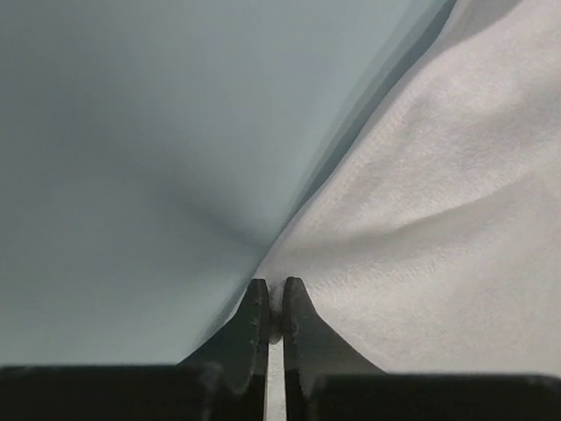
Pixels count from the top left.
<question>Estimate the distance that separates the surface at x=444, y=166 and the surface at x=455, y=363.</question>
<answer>12.1 cm</answer>
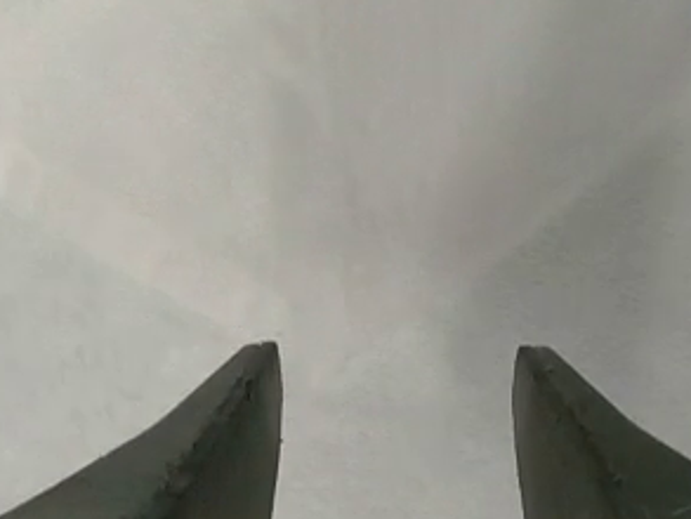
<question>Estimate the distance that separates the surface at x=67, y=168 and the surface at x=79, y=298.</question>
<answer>3.8 cm</answer>
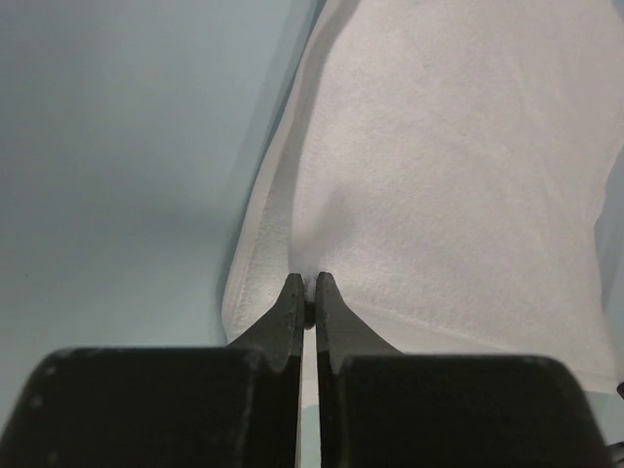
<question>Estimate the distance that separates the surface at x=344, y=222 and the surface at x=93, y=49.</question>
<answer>12.7 cm</answer>
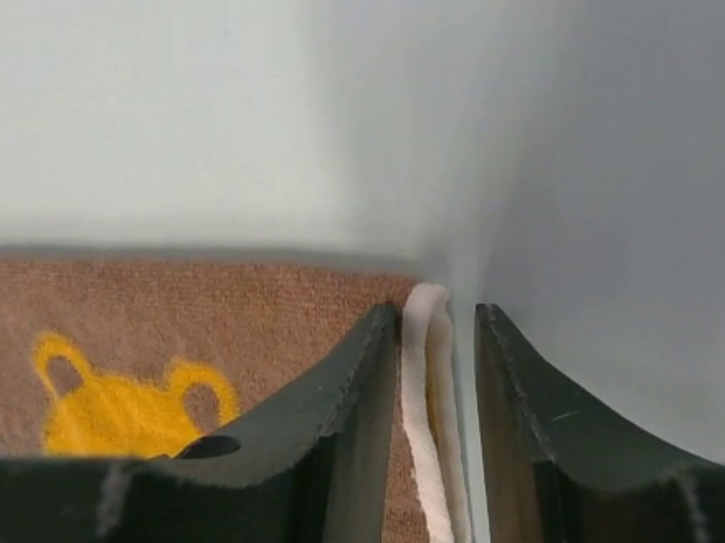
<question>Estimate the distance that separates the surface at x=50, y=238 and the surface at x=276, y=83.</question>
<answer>14.4 cm</answer>
